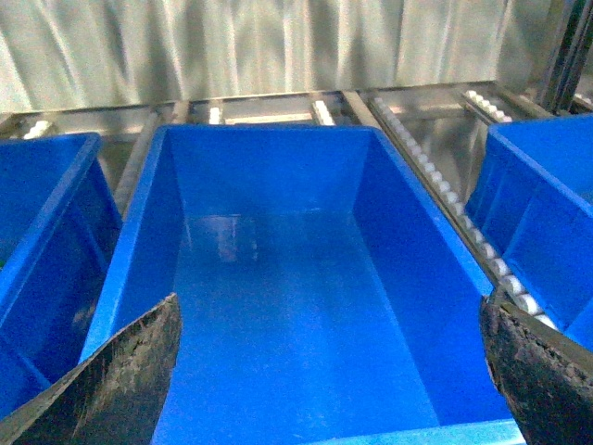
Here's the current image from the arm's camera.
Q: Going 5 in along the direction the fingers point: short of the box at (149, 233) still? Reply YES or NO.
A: YES
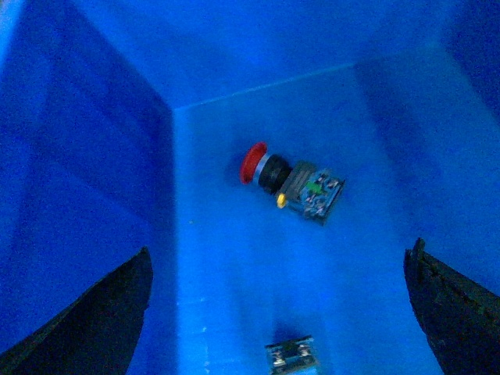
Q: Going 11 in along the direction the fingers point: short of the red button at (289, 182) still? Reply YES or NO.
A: NO
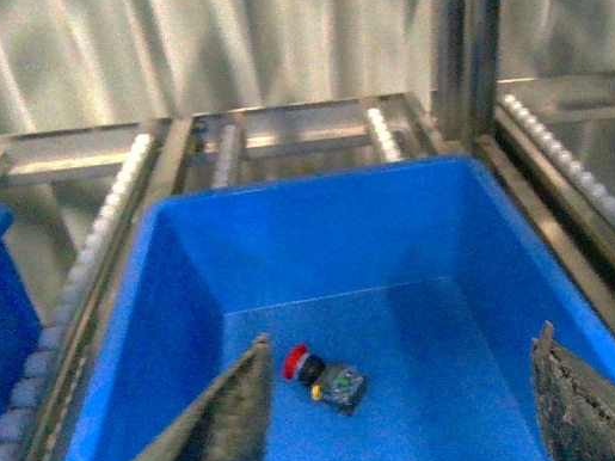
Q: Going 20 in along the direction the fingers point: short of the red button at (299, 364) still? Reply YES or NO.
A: NO
